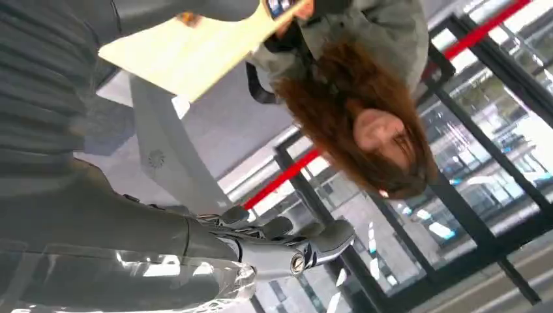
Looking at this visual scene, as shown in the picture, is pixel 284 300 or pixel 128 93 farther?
pixel 284 300

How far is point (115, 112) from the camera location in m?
1.643

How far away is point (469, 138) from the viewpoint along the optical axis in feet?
10.590

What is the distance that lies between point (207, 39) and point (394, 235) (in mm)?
3463

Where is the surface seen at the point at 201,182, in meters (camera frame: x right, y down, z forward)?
(-0.353, 0.111, 1.327)

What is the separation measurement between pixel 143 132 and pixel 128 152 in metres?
0.827

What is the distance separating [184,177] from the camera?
1.282 meters

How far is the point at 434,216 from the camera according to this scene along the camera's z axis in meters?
3.245

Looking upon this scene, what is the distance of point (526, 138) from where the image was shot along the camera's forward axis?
120.61 inches

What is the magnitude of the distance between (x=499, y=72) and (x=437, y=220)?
1.854 metres

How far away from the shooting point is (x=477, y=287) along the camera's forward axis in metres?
3.133

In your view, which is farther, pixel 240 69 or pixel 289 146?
pixel 289 146

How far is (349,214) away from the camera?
363.7 cm

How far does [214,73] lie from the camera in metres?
0.657

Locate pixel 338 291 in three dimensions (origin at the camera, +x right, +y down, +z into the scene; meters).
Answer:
(0.788, 1.722, 3.625)

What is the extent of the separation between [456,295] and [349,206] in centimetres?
152.6

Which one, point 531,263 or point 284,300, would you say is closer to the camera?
point 531,263

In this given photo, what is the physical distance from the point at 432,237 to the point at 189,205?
301.6cm

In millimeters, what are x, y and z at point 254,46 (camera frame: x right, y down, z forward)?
(-54, -262, 658)

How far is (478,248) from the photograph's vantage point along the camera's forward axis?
302.4 centimetres

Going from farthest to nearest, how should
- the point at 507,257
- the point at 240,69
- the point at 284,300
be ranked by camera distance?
1. the point at 284,300
2. the point at 507,257
3. the point at 240,69

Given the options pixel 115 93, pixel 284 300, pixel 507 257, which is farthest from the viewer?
pixel 284 300

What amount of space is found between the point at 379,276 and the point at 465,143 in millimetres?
1869
